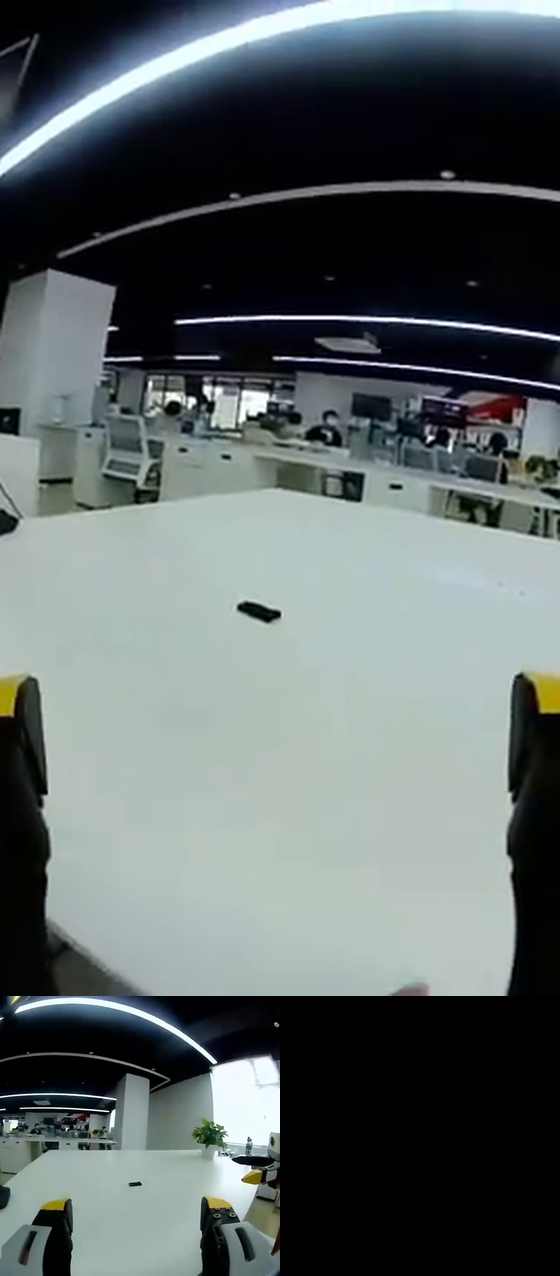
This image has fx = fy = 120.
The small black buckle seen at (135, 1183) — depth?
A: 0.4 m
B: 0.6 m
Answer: A
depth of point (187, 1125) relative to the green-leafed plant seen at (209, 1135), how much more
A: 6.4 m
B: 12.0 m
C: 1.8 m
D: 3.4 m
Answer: C
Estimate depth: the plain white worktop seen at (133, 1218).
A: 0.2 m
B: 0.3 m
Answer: A
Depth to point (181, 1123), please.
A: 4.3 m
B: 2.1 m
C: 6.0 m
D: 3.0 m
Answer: D
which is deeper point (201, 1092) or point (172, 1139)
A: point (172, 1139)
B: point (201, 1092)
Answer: A
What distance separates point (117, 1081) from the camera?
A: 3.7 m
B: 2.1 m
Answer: A
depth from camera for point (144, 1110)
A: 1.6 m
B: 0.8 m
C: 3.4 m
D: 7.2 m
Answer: C
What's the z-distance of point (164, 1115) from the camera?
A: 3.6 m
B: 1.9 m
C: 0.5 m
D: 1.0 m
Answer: A
